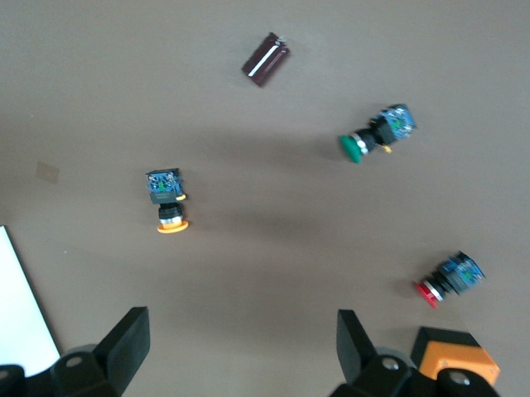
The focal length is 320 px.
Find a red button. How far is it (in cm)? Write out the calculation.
Pixel: (446, 279)
Opposite edges: (424, 299), (475, 261)
Size in the image = sqrt((475 - 424)**2 + (299 - 261)**2) = 64 px
Actual size ~ 7.9 cm
Depth = focal length * actual size / size in the image = 320 * 7.9 / 64 = 39.5 cm
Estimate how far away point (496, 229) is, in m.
0.415
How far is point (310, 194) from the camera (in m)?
0.413
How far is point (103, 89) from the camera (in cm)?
38.6
